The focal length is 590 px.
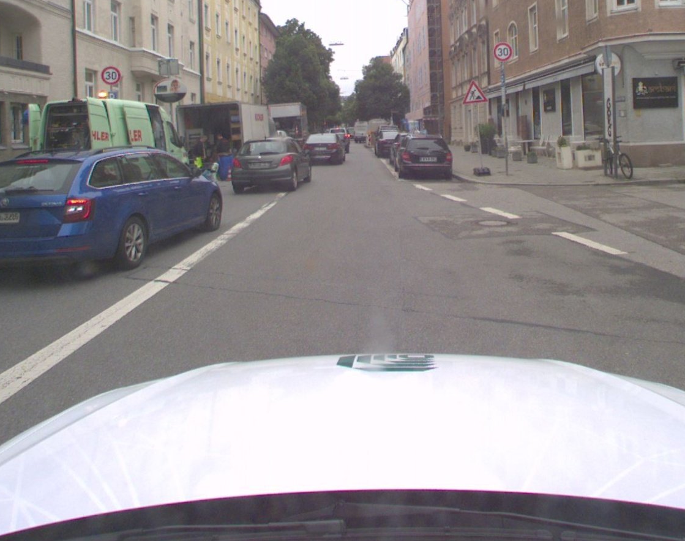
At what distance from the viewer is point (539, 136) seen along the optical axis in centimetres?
2824

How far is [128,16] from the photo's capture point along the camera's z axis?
28.2 m

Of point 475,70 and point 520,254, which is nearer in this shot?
point 520,254

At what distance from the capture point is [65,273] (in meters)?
6.74

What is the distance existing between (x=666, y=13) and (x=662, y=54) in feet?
3.97

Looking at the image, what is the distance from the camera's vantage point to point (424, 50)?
174ft

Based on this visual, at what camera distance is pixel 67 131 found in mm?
13768

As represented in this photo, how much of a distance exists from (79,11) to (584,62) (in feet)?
65.8

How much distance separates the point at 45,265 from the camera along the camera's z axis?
632 cm

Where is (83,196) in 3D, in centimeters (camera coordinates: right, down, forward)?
(-274, -81, 650)

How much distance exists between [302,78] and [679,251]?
58.0 meters

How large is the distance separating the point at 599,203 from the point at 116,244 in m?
8.63

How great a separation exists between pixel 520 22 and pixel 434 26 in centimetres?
3116

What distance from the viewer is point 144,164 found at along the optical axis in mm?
8011

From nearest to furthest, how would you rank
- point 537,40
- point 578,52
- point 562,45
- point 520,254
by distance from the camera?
1. point 520,254
2. point 578,52
3. point 562,45
4. point 537,40

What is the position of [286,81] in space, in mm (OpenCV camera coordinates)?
(-5859, -19664, 60625)

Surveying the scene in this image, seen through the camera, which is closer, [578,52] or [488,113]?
[578,52]

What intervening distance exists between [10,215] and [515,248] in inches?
226

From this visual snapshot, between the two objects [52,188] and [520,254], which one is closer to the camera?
[52,188]

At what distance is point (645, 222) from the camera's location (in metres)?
8.98

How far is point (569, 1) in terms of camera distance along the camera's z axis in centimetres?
2014

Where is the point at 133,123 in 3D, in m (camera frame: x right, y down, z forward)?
(-5.05, -3.55, 14.30)

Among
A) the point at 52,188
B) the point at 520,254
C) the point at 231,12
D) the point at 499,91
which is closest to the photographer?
the point at 52,188
